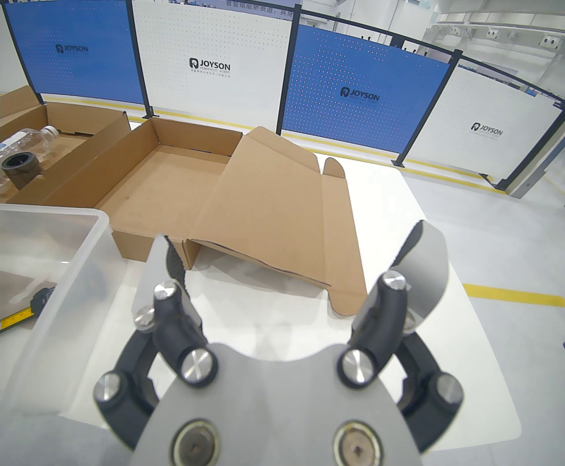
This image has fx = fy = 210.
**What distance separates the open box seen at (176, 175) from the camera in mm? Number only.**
433

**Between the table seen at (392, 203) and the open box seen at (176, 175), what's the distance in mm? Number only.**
479

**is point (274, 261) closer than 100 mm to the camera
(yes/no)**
No

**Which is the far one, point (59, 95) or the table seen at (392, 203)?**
point (59, 95)

